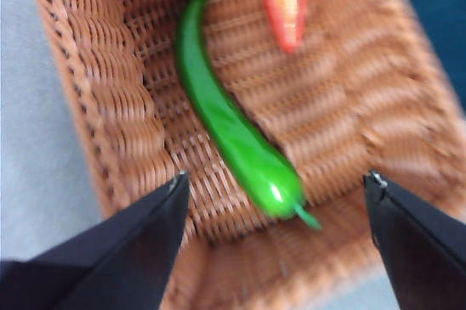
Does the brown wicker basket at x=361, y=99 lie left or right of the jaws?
Hmm, right.

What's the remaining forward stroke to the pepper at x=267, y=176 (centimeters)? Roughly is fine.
8 centimeters from the fingertips.

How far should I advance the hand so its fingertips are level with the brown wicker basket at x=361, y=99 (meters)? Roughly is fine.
About 0.14 meters, forward only.

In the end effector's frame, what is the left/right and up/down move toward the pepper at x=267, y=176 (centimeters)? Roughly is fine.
You'd move 1 centimeter to the left and 4 centimeters down.

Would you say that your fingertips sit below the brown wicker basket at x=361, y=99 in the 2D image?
Yes.

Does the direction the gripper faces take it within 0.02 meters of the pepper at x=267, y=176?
no

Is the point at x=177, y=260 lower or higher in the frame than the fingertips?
In the frame, the point at x=177, y=260 appears lower than the fingertips.

